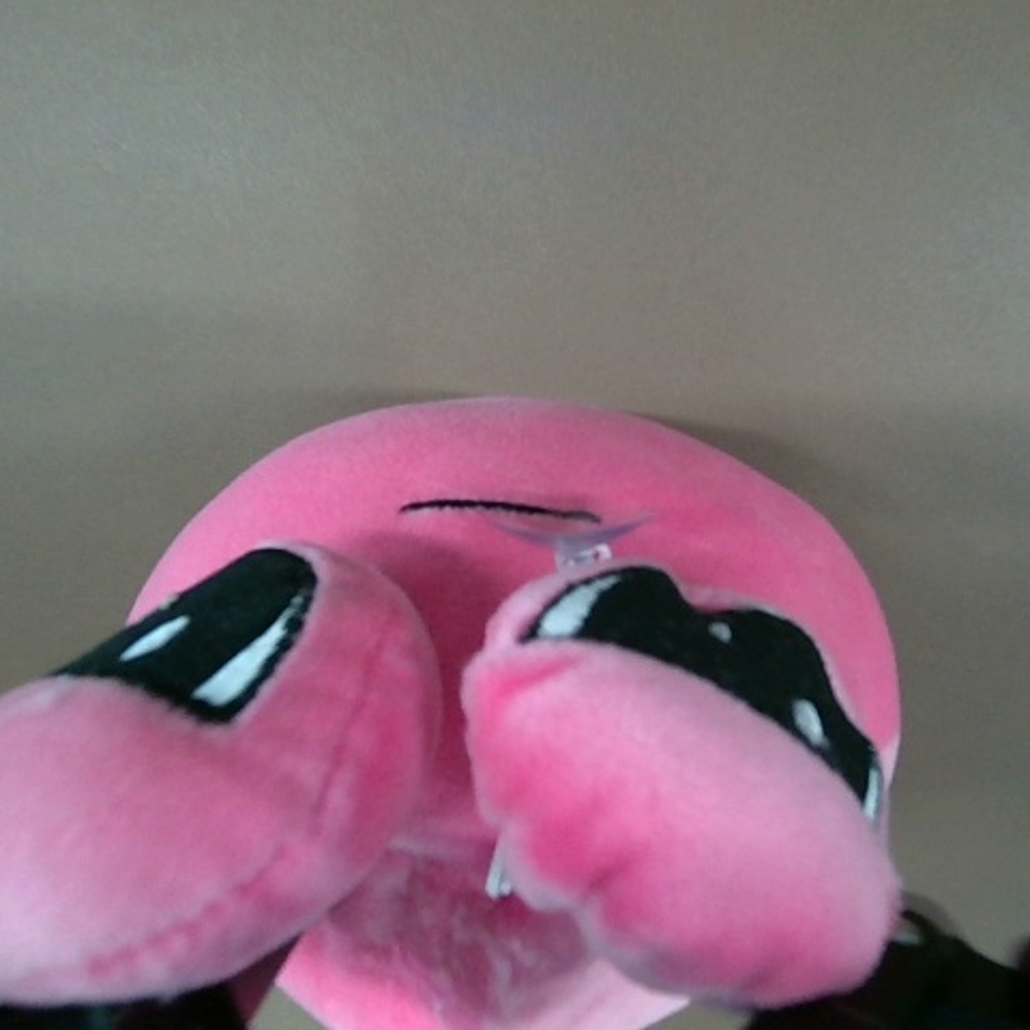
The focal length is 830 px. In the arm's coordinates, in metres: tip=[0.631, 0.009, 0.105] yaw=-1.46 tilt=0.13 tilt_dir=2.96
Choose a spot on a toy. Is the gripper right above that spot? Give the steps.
Toy: pixel (498, 702)
Where the gripper would land: (555, 820)
Error right in the picture ≈ -0.001 m
Error up in the picture ≈ 0.050 m
Picture right, in the arm's axes = (cos(yaw), sin(yaw)) = (cos(-1.46), sin(-1.46)) = (0.111, -0.994)
Picture up, in the arm's axes = (-sin(yaw), cos(yaw)) = (0.994, 0.111)
Move = error right × picture right + error up × picture up = -0.001 × (0.111, -0.994) + 0.050 × (0.994, 0.111) = (0.050, 0.007) m
Target = tip + move = (0.631, 0.009) + (0.050, 0.007) = (0.681, 0.016) m
Length of the move = √(0.050² + 0.007²) = 0.050 m
Lined up (within 0.02 m)? 0.050 ≥ 0.02, so no
